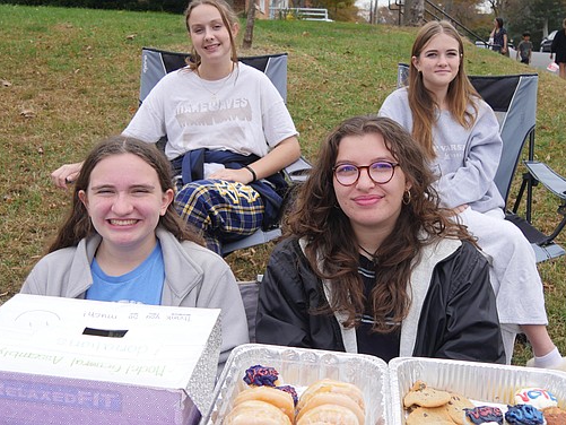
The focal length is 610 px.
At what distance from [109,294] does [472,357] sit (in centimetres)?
107

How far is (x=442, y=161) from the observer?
114 inches

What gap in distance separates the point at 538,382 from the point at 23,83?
767 centimetres

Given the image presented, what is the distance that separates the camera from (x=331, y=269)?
1789 millimetres

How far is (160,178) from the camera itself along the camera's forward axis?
6.24ft

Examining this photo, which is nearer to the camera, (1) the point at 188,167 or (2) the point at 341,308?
(2) the point at 341,308

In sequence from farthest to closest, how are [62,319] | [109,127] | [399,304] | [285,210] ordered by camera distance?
[109,127], [285,210], [399,304], [62,319]

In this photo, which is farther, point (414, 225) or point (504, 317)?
point (504, 317)

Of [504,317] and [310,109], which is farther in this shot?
[310,109]

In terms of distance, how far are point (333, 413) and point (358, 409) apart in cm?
8

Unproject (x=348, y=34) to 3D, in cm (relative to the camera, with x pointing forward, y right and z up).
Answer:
(1281, 139, 377)

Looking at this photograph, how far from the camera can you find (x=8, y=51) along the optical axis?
881 centimetres

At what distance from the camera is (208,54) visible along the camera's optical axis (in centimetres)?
295

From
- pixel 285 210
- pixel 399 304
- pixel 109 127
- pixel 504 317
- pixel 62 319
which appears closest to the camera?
pixel 62 319

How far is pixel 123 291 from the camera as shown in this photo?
1815 mm

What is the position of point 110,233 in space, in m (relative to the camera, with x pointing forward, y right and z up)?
(1.72, -0.48, -0.06)

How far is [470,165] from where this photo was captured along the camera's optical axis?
9.20 ft

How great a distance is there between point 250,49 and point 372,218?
26.6ft

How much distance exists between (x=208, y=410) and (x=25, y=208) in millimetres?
4009

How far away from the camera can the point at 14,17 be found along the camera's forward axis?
37.3 ft

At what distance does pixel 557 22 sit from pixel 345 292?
139 ft

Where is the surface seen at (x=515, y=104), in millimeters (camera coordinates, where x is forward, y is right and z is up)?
(3628, 1419, 658)

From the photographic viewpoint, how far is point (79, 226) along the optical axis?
1.93 metres
